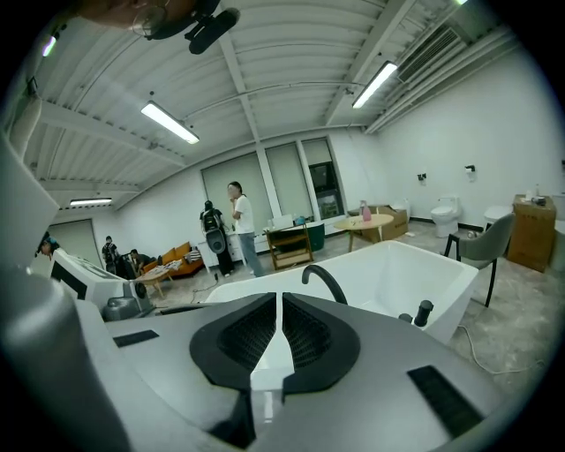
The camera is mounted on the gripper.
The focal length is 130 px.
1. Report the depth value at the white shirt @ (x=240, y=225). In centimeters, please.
Depth: 182 cm.
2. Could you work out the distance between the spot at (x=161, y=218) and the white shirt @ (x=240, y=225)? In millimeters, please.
Estimated: 2922 mm.
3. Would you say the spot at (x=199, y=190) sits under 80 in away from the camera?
No
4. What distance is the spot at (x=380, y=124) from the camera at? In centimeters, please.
Approximately 223 cm.
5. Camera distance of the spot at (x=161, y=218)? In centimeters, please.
The camera is 293 cm from the spot at (x=161, y=218).
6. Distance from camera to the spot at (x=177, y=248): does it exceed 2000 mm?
Yes
